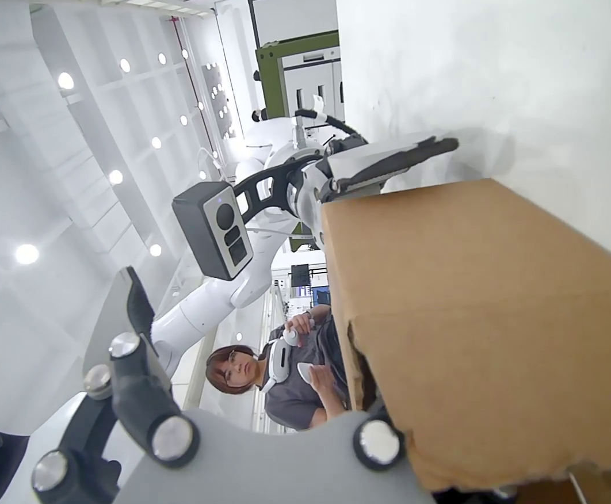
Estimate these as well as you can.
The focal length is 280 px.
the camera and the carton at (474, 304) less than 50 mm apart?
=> No
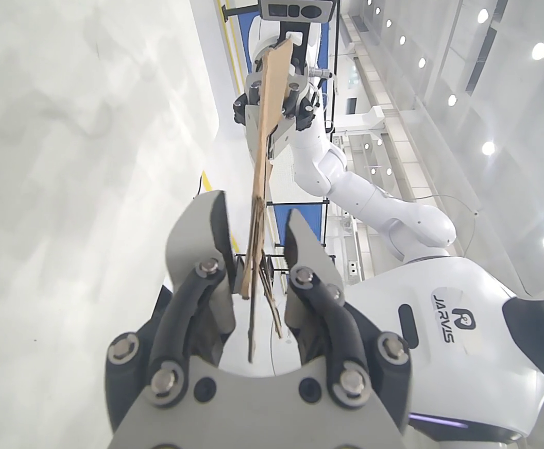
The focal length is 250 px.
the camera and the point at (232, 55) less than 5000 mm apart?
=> Yes
